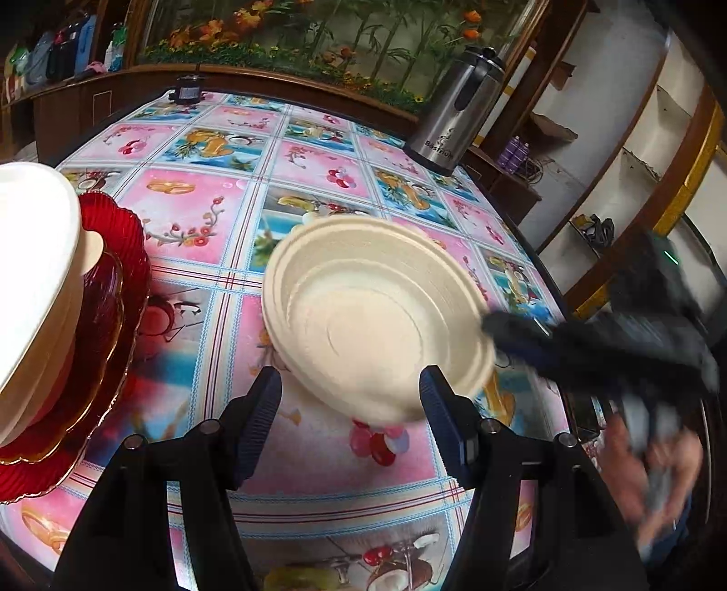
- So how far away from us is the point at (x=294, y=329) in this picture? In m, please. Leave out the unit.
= 0.164
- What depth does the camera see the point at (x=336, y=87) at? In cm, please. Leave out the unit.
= 101.5
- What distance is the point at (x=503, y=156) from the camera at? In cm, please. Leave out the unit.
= 124.7
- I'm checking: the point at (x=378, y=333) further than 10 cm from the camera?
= yep
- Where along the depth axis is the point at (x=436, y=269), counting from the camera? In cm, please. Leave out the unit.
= 19.8
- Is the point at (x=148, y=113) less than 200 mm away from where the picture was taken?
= nope
